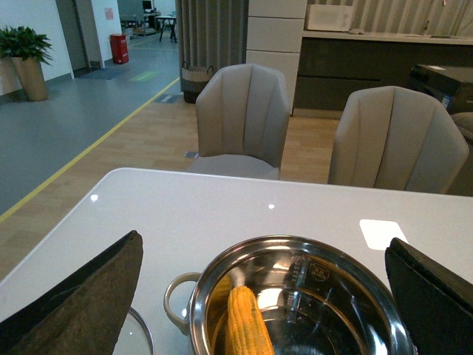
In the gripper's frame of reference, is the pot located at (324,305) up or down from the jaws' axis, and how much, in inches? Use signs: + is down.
11.2
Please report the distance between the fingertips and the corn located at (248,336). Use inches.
9.4
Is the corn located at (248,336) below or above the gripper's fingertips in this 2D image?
below
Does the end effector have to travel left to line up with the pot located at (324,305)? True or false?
false
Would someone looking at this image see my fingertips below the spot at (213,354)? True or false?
false
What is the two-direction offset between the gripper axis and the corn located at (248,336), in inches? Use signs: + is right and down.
(0.2, 8.5)
